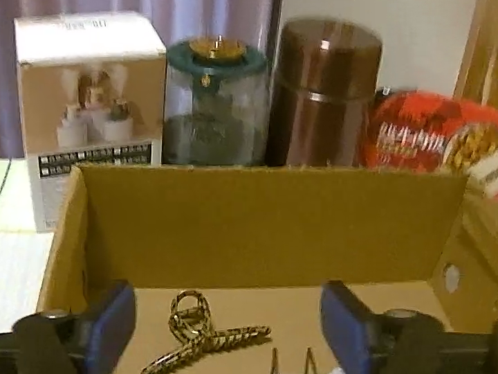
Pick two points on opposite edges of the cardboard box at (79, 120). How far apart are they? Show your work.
Actual span ≈ 12.9 cm
Edge pixels: (22, 125), (163, 114)
Span in the image = √((163 − 22)² + (125 − 114)²) = 141 px
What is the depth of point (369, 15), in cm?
91.3
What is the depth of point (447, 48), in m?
0.701
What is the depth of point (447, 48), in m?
0.701
